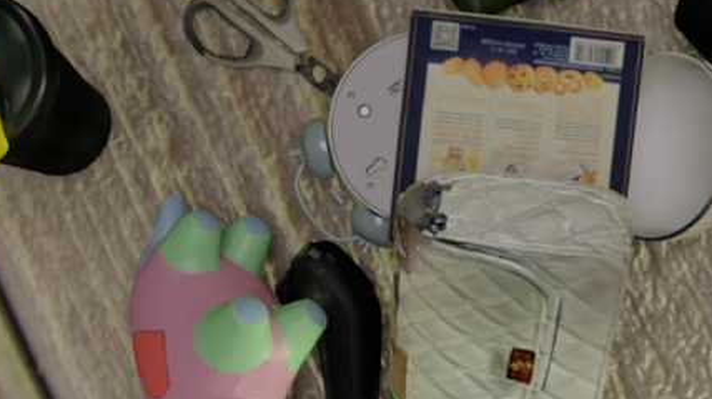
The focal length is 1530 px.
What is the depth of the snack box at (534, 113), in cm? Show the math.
Edges: (401, 102), (637, 102)
Real span ≈ 14.4 cm
Apparent span = 637 - 401 = 236 px
Distance = focal length × real span / apparent span = 1530 × 14.4 / 236 = 93.4 cm
